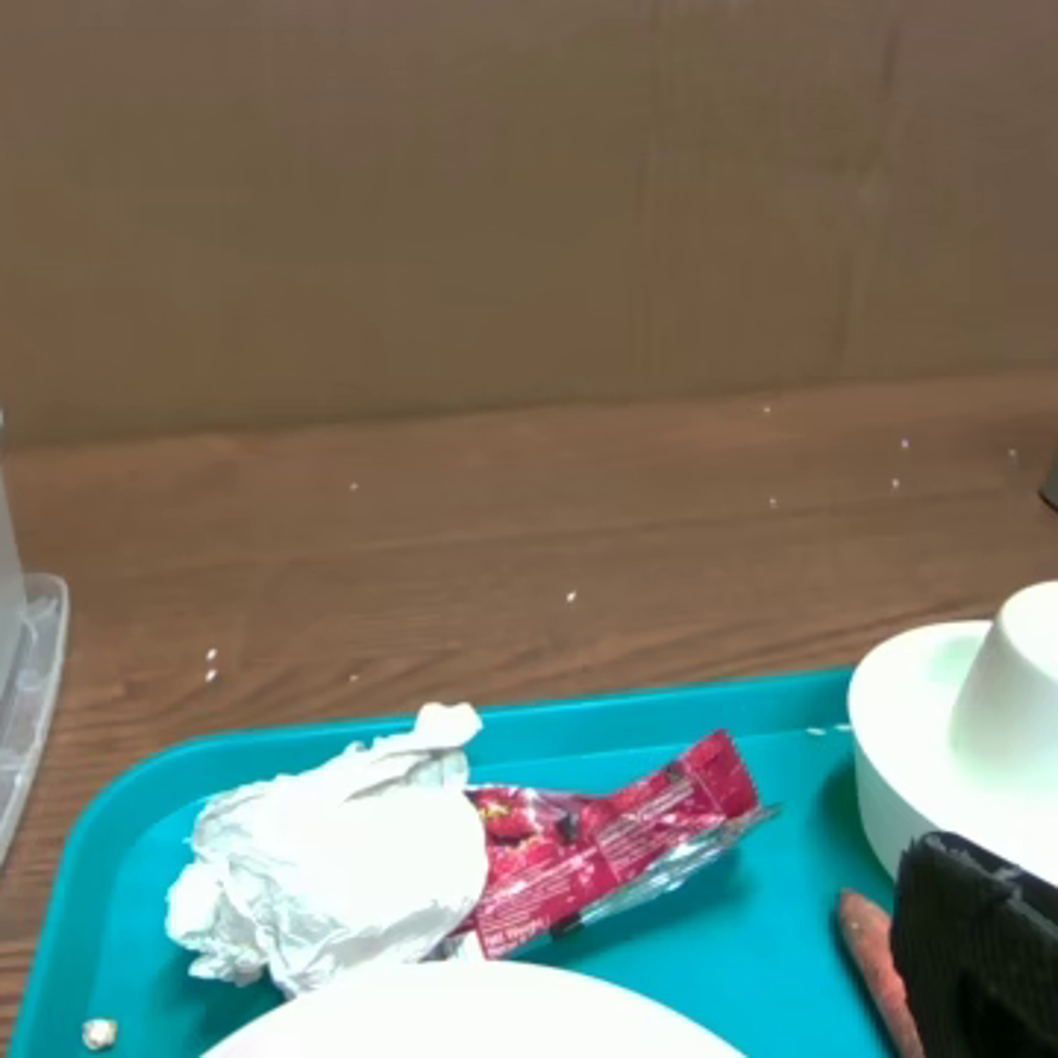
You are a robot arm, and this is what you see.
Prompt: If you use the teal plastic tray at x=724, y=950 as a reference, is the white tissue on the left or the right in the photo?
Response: Left

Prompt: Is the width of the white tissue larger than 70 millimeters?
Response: No

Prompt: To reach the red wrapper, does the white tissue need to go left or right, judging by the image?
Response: Right

